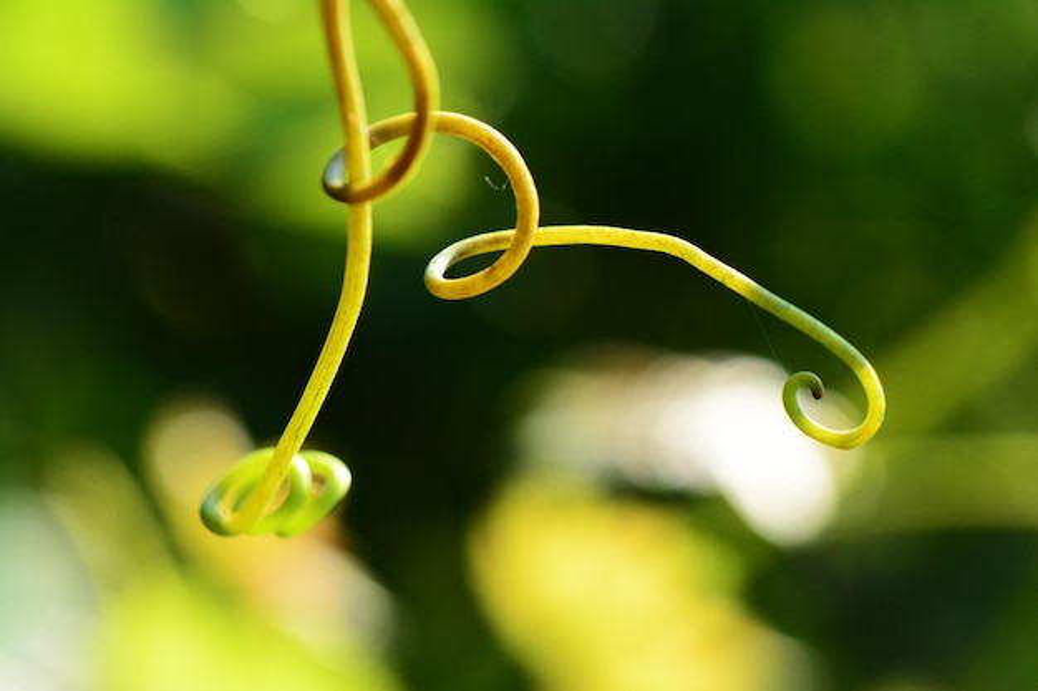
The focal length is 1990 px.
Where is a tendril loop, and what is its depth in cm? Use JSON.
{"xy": [295, 502], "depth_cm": 13.0}
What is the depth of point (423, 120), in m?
0.106
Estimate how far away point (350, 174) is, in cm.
11.0
